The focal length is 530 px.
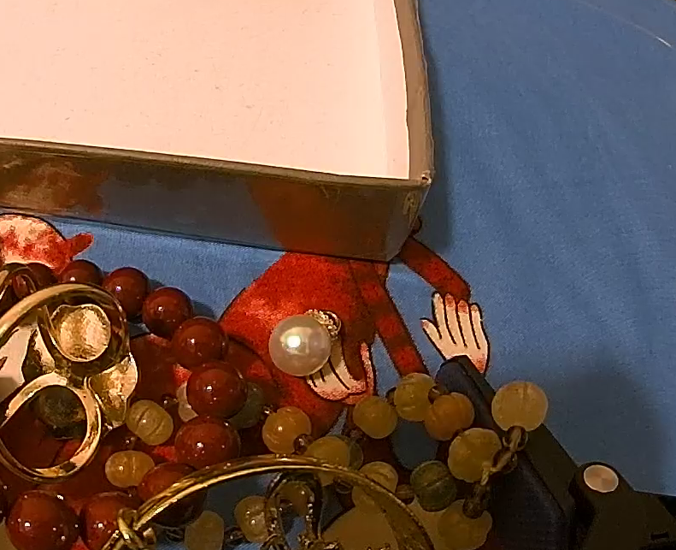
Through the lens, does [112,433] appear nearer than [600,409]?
Yes

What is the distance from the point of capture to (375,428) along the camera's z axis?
0.111 m

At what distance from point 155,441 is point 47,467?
0.074 feet

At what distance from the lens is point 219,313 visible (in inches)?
4.81

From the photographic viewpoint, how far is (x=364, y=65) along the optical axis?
17.7 cm

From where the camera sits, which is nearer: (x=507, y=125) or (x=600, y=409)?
(x=600, y=409)

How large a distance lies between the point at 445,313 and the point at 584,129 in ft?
0.354

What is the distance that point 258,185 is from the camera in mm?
110

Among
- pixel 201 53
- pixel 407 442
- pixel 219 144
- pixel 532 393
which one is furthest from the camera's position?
pixel 201 53

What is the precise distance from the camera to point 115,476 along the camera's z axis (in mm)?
91

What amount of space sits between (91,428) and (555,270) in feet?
0.423

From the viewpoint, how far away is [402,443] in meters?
0.114

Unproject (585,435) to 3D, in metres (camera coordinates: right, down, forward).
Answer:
(0.067, 0.042, 0.123)

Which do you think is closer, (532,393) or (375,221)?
(532,393)

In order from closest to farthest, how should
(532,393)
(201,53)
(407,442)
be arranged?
(532,393), (407,442), (201,53)

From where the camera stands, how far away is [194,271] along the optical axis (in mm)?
127

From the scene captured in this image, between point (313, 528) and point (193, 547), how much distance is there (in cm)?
2.4

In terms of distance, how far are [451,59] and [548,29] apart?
7.5cm

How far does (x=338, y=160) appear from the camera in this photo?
0.496ft

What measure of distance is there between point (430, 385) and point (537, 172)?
9.2cm

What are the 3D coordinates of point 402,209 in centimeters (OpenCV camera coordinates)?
(1.5, -1.4, 11.7)

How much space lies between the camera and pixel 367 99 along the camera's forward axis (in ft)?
0.547

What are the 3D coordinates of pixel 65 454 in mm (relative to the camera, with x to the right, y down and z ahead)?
(-56, 40, 97)
